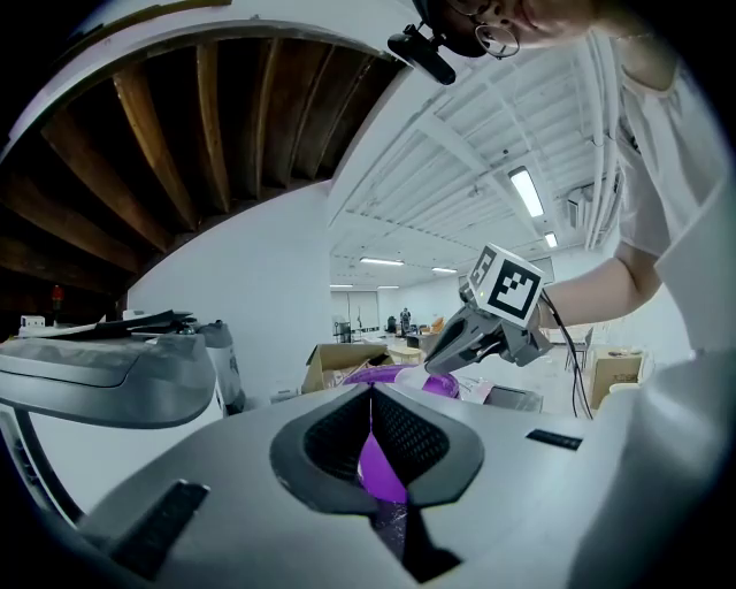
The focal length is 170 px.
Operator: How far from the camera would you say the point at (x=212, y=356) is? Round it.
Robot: 0.6 m
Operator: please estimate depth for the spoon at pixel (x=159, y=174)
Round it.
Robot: no spoon visible
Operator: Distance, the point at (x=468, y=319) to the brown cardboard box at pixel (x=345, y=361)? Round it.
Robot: 1.0 m
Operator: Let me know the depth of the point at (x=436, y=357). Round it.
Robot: 0.2 m
